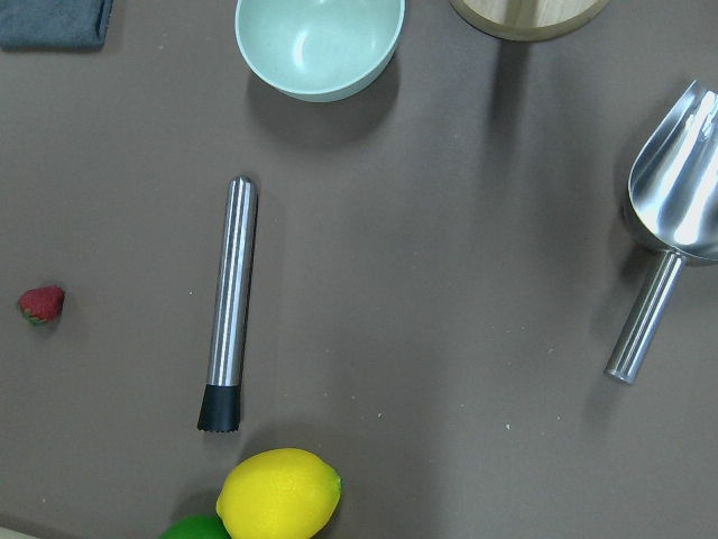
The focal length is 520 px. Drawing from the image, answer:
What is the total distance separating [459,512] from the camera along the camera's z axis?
0.388 metres

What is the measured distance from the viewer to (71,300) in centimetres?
46.3

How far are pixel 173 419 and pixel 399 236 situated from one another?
242 millimetres

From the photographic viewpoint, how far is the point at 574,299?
1.293 feet

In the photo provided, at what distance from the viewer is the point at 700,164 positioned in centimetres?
37.1

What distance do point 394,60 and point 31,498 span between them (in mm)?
489

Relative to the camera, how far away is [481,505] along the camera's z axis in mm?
386

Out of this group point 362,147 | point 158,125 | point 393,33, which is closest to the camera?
point 393,33

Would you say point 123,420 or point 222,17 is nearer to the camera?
point 123,420

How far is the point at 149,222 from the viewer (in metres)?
0.461

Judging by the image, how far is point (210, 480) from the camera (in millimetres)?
421

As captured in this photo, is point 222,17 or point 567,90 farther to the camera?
point 222,17

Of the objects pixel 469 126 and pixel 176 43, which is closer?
pixel 469 126

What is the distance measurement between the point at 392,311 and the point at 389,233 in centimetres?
6.4

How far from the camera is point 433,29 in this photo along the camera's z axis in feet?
1.452

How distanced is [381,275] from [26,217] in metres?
0.339

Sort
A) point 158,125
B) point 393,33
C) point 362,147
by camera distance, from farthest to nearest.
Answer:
1. point 158,125
2. point 362,147
3. point 393,33

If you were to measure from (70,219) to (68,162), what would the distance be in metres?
0.055

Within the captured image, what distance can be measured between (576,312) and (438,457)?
0.152 m

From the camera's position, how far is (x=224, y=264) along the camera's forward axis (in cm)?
42.3

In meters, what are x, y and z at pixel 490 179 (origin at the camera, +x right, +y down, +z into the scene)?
(0.105, -0.071, 0.417)

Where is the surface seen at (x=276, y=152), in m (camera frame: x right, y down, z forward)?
(-0.073, -0.101, 0.451)

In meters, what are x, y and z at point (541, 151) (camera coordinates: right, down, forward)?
(0.144, -0.093, 0.413)
